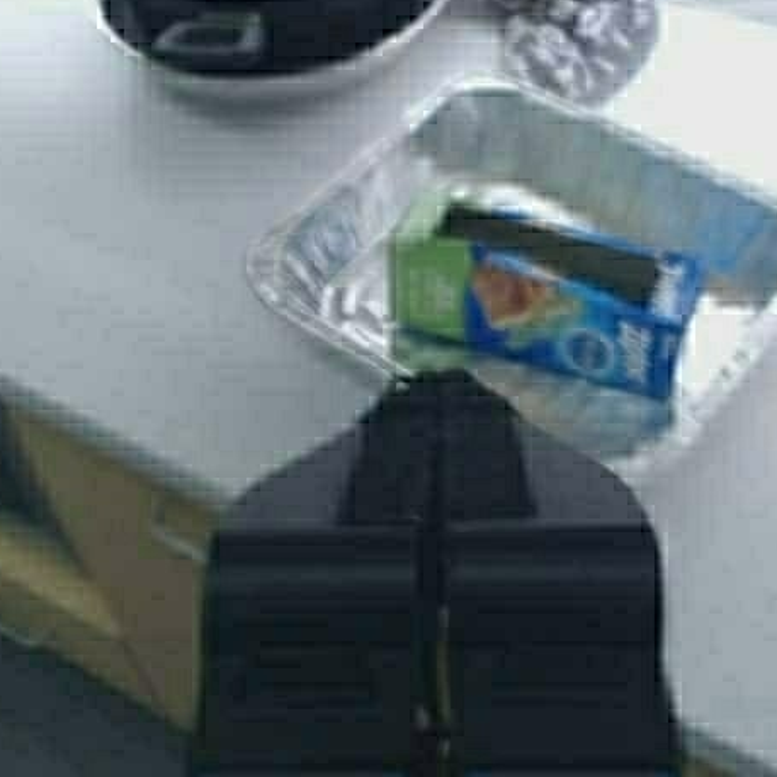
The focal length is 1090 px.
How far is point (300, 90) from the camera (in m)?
0.758
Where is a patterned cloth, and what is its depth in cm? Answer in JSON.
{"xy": [582, 16], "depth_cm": 81.6}
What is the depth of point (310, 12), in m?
0.727
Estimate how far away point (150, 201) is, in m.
0.753
